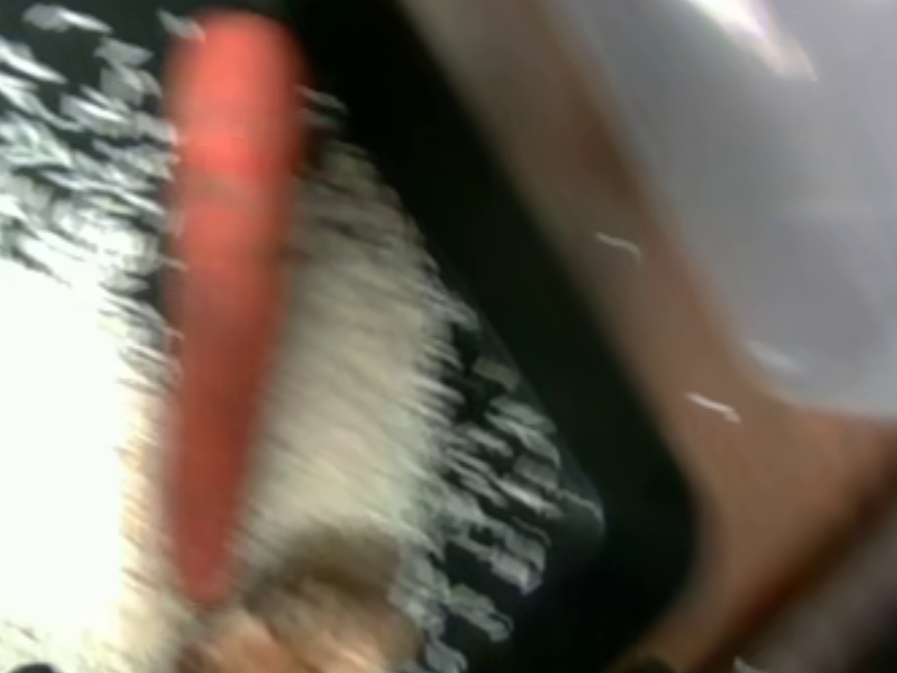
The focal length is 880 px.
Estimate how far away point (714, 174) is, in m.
0.23
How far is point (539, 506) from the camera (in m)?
0.26
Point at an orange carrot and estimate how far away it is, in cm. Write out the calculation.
Location: (236, 74)
Edges: (235, 14), (235, 541)
Apparent span = 541 - 14 = 527 px
Real span ≈ 11.9 cm
Distance from the camera = focal length * real span / apparent span = 880 * 11.9 / 527 = 19.9 cm
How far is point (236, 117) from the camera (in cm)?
18.9
